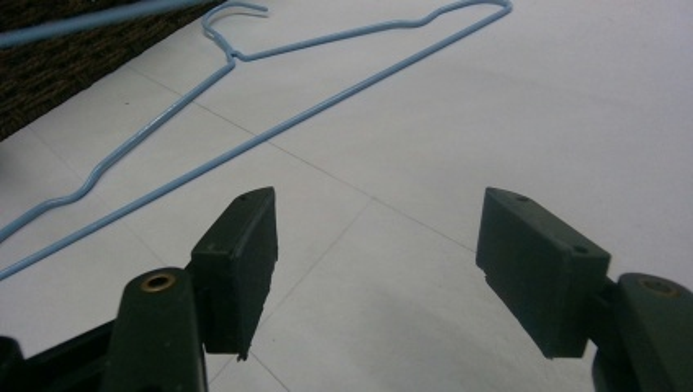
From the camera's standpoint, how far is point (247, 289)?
7.3cm

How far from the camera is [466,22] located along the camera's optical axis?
10.72 inches

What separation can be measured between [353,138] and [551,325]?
0.530ft

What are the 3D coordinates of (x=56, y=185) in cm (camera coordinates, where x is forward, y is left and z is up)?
(23.6, 19.4, 0.7)

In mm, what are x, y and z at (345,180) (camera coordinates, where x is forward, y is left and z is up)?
(197, 0, 8)

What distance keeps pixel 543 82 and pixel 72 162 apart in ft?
1.046

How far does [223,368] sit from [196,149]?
144mm

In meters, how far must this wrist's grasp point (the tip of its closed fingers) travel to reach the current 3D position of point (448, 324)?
0.063

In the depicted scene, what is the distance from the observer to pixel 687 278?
13.7cm

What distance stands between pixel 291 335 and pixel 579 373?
0.108 meters

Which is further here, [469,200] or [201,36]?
[201,36]

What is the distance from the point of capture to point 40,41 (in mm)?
274

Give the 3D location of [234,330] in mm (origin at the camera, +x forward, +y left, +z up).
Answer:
(70, 22, -27)

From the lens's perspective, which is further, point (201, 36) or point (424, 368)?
point (201, 36)

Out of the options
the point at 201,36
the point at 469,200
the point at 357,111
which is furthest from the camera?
the point at 201,36

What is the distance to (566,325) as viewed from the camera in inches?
2.72

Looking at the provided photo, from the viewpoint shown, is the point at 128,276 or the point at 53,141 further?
the point at 53,141

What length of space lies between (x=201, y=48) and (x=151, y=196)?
171 mm

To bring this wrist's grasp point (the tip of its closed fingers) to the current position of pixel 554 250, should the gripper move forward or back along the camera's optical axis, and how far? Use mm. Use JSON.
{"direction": "back", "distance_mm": 43}

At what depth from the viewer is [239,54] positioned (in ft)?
0.964

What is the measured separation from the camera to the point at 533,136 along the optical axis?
7.60 inches

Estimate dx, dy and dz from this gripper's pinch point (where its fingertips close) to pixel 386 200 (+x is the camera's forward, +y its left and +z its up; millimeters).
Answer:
(72, -12, 4)

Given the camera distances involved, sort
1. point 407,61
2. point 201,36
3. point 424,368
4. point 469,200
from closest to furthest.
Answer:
point 424,368, point 469,200, point 407,61, point 201,36

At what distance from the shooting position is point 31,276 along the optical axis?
0.192 metres

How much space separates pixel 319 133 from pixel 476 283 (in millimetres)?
129

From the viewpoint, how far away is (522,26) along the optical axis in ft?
0.840

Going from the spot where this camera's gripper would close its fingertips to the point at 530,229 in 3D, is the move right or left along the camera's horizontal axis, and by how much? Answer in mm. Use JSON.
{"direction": "right", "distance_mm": 31}
